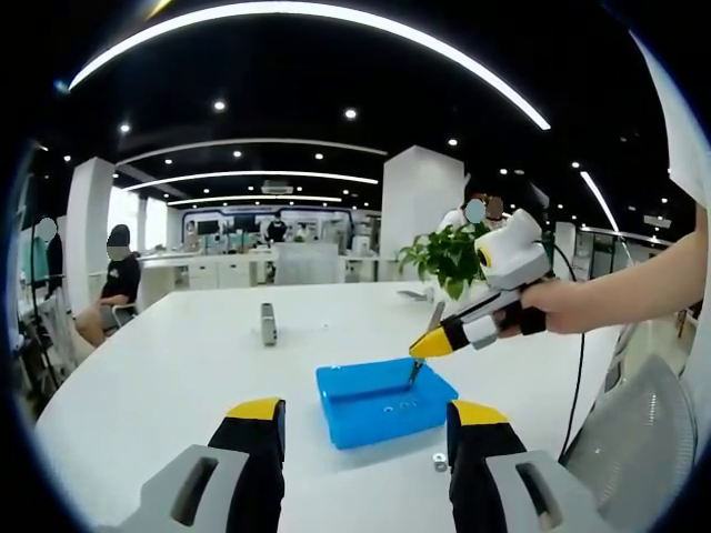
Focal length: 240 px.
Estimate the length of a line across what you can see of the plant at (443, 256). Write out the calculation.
Real size ≈ 21.7 cm
Opposite edges: (441, 231), (448, 295)
Size in pixels = √((448 - 441)² + (295 - 231)²) = 64 px
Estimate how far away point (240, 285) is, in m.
2.301
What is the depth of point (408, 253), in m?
0.831
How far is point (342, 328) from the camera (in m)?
0.625
